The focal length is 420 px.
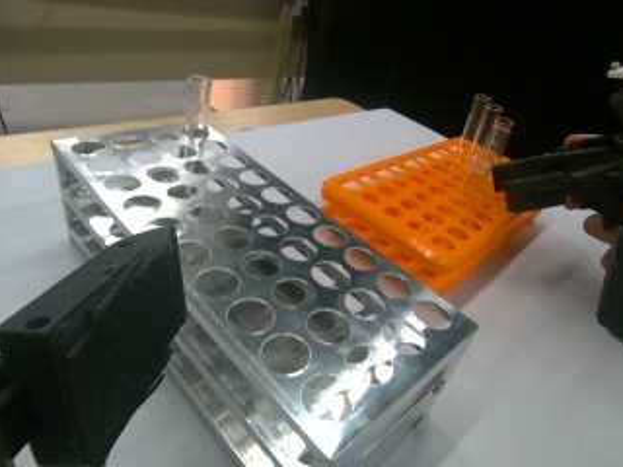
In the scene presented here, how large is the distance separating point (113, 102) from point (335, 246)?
1.932m

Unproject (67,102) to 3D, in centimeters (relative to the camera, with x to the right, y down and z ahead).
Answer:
(-93.9, -50.9, 170.6)

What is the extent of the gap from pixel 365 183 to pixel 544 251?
20.5 cm

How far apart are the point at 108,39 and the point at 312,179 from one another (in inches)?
52.46

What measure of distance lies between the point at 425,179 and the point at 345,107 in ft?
1.199

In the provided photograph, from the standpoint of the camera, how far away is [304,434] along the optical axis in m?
0.139

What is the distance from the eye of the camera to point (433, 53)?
126.8 cm

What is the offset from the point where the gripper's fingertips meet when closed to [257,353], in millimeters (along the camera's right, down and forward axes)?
(-39, 43, 50)

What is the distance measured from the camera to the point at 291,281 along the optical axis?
19.6cm

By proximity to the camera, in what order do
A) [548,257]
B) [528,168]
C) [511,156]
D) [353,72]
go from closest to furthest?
[528,168], [548,257], [511,156], [353,72]

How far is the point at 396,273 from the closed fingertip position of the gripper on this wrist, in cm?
11.0

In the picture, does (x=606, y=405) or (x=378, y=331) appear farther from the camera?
(x=606, y=405)

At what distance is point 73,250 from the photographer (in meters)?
0.297

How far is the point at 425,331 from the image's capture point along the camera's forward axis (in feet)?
0.606

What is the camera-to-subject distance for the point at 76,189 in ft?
0.884

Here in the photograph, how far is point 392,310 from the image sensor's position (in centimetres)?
19.3

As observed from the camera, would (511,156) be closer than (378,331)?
No

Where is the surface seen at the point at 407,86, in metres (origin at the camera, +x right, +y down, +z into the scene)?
(0.320, -0.485, 1.370)

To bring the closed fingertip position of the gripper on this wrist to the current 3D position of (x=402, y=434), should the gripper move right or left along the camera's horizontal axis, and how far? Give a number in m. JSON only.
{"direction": "right", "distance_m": 0.026}

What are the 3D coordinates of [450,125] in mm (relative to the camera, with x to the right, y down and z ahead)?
(433, -335, 1278)

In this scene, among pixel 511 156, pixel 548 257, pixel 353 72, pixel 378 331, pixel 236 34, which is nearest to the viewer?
pixel 378 331

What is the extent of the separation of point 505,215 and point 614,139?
9.9 centimetres

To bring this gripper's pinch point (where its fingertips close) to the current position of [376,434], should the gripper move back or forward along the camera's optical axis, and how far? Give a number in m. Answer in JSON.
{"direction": "forward", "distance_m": 0.051}

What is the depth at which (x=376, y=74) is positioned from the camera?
4.790 feet

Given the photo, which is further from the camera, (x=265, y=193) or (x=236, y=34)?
(x=236, y=34)

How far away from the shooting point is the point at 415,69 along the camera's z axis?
1.329 metres

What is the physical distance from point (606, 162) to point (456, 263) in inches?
5.33
